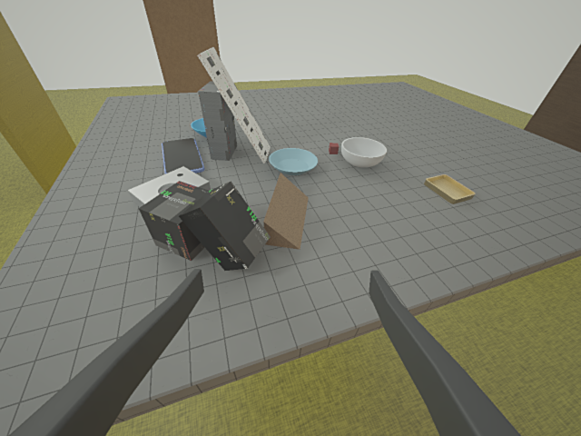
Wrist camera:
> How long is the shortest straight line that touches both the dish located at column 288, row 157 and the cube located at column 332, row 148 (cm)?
approx. 5.4cm
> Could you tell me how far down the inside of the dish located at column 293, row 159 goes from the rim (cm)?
approx. 1.5cm
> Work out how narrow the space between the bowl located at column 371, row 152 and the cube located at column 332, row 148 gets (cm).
approx. 1.3cm
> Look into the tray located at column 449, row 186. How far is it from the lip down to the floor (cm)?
approx. 0.8cm
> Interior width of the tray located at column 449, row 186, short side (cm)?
approx. 4.8cm
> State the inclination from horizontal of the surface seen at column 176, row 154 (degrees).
approx. 0°
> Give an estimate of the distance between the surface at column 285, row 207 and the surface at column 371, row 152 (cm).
approx. 27.0cm
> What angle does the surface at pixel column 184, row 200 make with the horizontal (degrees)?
approx. 0°
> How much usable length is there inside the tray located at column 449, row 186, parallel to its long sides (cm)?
approx. 6.3cm
